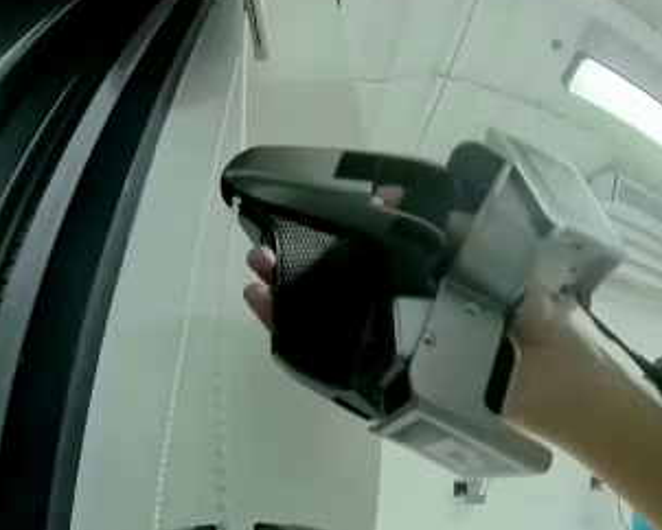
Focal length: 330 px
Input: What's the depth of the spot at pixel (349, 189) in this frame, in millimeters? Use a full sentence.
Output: The camera sees the spot at pixel (349, 189) at a depth of 142 millimeters.
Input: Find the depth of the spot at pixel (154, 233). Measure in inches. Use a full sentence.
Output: Measured from the camera, the spot at pixel (154, 233) is 11.1 inches away.
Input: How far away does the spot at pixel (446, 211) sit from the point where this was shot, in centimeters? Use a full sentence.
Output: The spot at pixel (446, 211) appears at a camera distance of 14.3 centimeters.
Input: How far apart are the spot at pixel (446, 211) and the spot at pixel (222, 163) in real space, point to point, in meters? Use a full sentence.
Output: The spot at pixel (446, 211) and the spot at pixel (222, 163) sit about 0.262 meters from each other.
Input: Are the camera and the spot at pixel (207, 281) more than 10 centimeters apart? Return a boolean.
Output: True
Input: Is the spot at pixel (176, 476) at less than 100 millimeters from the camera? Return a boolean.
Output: False
